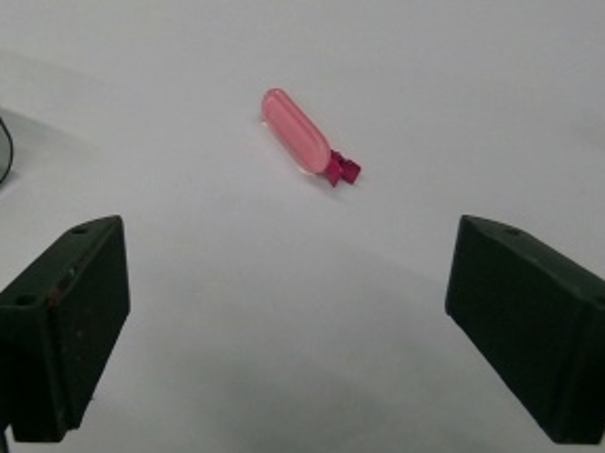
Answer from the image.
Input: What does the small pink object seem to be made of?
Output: It looks like it is made of smooth, shiny plastic.
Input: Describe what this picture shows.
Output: A small pink capsule-shaped object with a dark red end lies on a plain white surface, with two black gripper jaws at the left and right and part of a dark-rimmed object at the left edge.
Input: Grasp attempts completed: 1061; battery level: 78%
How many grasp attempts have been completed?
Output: 1061 grasp attempts
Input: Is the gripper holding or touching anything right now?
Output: No, the gripper's jaws are open and nothing is between them in its grasp.
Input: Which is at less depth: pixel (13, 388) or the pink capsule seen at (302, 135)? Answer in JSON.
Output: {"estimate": "pixel (13, 388)"}
